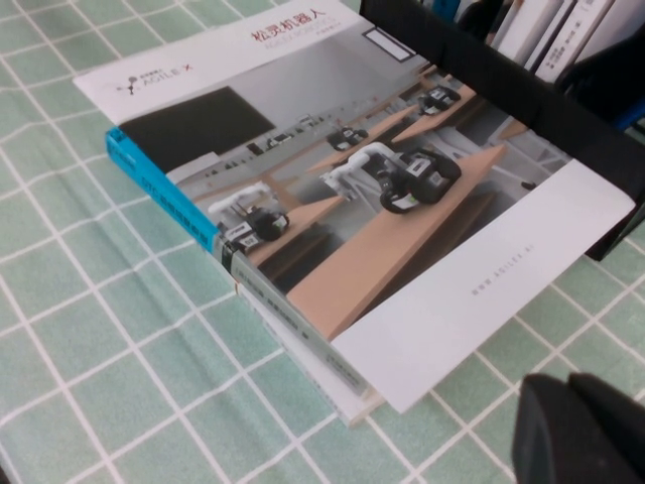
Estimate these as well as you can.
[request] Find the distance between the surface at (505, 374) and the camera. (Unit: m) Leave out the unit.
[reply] 0.326
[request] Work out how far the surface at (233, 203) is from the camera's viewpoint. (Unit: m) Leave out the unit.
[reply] 0.313
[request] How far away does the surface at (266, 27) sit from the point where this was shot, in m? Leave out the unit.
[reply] 0.410
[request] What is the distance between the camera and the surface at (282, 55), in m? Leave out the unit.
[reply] 0.393
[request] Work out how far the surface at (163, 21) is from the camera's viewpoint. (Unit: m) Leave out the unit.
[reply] 0.465
